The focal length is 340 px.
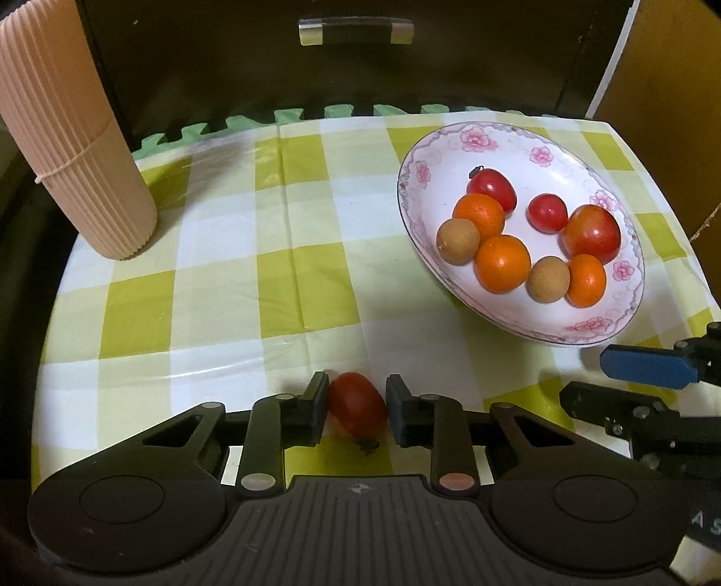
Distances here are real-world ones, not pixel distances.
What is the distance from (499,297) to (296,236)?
0.131 metres

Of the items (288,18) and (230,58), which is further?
(230,58)

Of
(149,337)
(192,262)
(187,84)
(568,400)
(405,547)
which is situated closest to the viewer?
(405,547)

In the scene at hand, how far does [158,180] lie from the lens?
0.231m

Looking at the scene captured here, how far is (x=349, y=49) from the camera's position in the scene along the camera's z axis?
225 millimetres

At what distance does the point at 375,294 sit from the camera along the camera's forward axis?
0.642ft

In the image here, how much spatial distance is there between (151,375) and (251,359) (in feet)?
0.207

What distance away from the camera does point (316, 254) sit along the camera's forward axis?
0.675ft

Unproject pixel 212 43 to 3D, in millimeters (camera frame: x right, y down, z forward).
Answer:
(-123, -216, 196)

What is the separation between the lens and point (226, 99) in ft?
0.817

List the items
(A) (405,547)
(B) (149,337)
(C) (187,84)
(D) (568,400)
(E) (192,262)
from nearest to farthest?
1. (A) (405,547)
2. (D) (568,400)
3. (B) (149,337)
4. (E) (192,262)
5. (C) (187,84)

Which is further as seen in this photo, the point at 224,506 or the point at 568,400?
the point at 568,400

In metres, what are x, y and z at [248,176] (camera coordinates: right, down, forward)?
(-0.084, -0.097, 0.233)

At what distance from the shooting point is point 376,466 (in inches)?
6.06

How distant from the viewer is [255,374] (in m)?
0.171

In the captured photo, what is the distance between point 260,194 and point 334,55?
0.143m

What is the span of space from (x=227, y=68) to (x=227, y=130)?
0.059 m

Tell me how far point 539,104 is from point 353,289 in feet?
0.980

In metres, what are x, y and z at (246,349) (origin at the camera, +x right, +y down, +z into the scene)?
(-0.062, 0.024, 0.177)

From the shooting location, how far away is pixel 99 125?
0.390 ft

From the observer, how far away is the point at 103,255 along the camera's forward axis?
186 mm

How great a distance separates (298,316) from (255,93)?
0.215 m

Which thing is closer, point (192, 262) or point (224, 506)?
point (224, 506)
